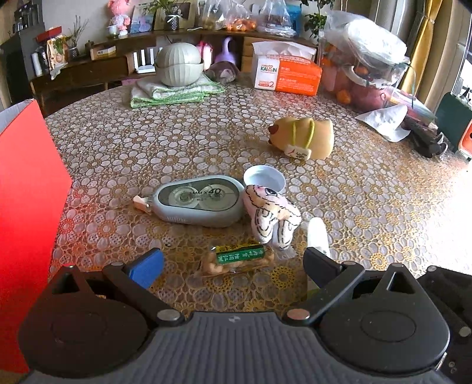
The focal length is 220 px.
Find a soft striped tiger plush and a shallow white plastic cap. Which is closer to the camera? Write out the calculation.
Soft striped tiger plush: pixel (271, 216), depth ≈ 15.1 cm
Shallow white plastic cap: pixel (265, 179), depth ≈ 20.6 cm
Compare the depths: 15.1 < 20.6
Answer: soft striped tiger plush
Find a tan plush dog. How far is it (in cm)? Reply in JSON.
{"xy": [307, 137], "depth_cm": 21.6}
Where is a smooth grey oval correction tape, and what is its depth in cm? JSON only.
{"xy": [198, 201], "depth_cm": 17.8}
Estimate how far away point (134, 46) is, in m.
1.241
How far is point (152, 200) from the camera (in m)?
0.172
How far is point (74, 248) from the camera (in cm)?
14.9
